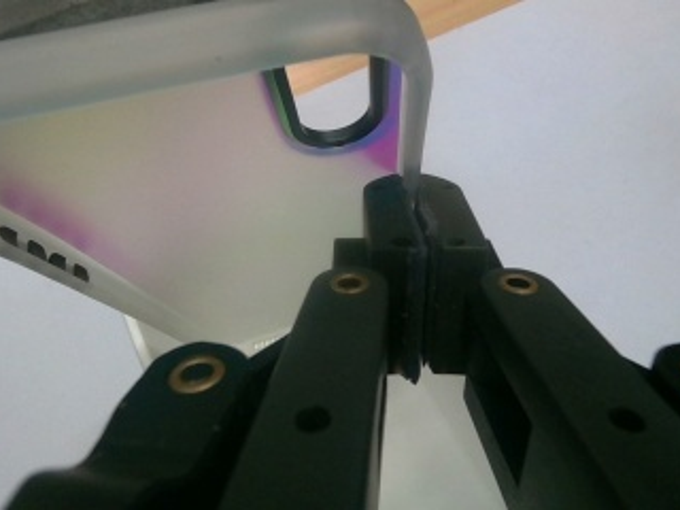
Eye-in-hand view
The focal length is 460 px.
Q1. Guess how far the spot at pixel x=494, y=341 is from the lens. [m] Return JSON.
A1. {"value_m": 0.073}

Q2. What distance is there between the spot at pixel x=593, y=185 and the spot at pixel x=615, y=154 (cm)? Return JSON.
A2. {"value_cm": 3.1}

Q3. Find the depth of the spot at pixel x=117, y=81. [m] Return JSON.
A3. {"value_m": 0.073}

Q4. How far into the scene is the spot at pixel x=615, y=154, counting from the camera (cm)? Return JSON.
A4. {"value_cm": 28.5}

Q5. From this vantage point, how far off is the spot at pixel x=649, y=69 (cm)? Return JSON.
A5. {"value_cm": 31.4}

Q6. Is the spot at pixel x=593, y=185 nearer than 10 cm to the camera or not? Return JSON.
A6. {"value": false}

